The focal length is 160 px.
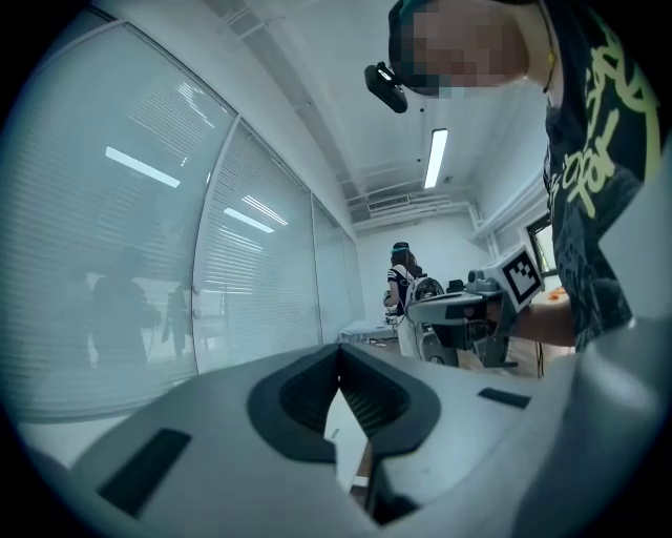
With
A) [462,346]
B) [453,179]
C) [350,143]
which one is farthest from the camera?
[453,179]

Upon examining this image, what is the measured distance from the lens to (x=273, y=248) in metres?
0.964

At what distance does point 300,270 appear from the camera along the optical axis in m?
1.224

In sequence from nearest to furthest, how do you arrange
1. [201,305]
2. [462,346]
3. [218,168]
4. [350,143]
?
1. [462,346]
2. [201,305]
3. [218,168]
4. [350,143]

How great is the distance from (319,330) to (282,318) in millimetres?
491

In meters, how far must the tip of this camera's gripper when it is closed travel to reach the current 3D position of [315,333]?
1.253

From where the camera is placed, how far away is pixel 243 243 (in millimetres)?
739

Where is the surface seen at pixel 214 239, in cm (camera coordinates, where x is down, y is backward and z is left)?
(-12.7, -58.6, 54.0)

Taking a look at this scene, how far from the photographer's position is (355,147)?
2146 millimetres

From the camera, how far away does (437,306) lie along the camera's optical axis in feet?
0.590

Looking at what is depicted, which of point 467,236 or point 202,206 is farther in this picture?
point 467,236

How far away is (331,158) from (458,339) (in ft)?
9.428

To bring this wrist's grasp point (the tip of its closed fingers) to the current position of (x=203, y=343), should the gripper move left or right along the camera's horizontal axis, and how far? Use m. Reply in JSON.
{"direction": "left", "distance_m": 0.517}

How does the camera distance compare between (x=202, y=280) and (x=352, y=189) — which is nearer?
(x=202, y=280)

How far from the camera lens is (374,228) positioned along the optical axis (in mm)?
3462

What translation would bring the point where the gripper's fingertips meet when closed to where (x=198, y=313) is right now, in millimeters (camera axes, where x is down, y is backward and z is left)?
(119, -362, 532)

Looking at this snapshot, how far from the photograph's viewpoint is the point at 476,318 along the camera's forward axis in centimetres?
15.5

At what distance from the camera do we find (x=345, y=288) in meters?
2.201

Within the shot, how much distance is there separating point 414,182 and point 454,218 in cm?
127.2

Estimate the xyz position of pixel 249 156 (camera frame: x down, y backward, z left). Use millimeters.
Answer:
(-724, -820, 573)

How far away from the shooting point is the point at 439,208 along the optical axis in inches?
116.07

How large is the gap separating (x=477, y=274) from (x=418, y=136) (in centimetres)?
294.1

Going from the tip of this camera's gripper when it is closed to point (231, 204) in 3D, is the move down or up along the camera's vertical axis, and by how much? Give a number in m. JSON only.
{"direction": "up", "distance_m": 0.378}

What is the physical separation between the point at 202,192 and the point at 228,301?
0.494m

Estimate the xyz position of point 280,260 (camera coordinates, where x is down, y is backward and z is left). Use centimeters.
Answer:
(-5.2, -101.3, 38.0)

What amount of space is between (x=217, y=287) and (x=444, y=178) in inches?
154.16

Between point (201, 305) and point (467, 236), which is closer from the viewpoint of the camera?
point (201, 305)
